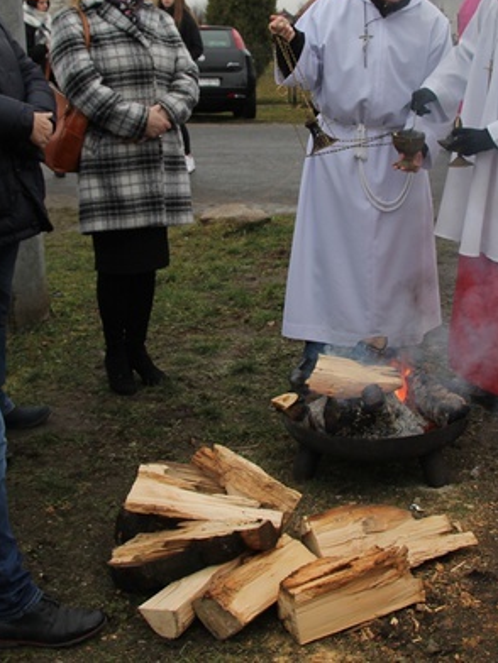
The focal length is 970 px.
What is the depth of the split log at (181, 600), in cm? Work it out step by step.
Endpoints: (146, 624), (240, 558)
Physical span ≈ 34.8 cm
Apparent span = sqrt((240 - 146)^2 + (624 - 558)^2) = 115 px
Distance = focal length * physical span / apparent span = 970 * 34.8 / 115 = 293.5 cm
